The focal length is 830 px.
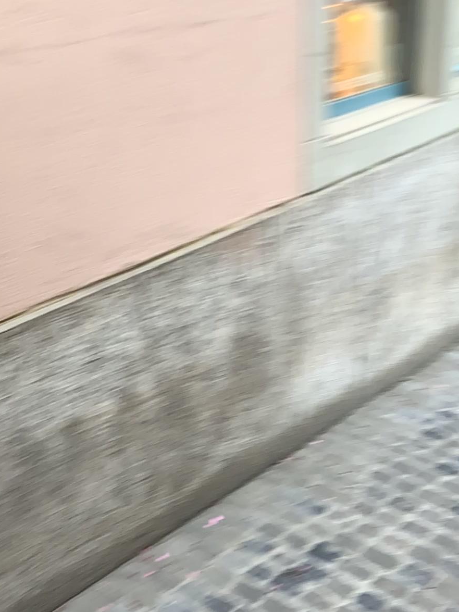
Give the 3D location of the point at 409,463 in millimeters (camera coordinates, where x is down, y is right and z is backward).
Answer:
(596, 680, -3101)

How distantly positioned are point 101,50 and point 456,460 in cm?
200

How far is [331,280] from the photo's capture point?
10.5 ft

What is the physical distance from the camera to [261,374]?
114 inches

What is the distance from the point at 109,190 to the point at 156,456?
32.8 inches

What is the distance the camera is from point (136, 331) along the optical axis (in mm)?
2362

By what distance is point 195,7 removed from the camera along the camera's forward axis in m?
2.29

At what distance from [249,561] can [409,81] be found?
2168mm

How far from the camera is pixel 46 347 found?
2075 millimetres

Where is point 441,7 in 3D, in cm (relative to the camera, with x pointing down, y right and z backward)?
(-121, 86, -346)

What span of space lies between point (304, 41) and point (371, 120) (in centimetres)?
67

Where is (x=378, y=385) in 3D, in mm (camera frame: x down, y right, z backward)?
(362, 674, -3740)

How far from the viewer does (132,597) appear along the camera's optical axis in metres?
2.31

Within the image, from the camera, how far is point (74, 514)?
7.42 feet

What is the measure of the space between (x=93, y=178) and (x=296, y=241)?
102 cm

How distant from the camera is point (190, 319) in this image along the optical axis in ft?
8.42

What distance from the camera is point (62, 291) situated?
6.80 feet

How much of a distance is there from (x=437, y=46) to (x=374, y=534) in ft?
6.70
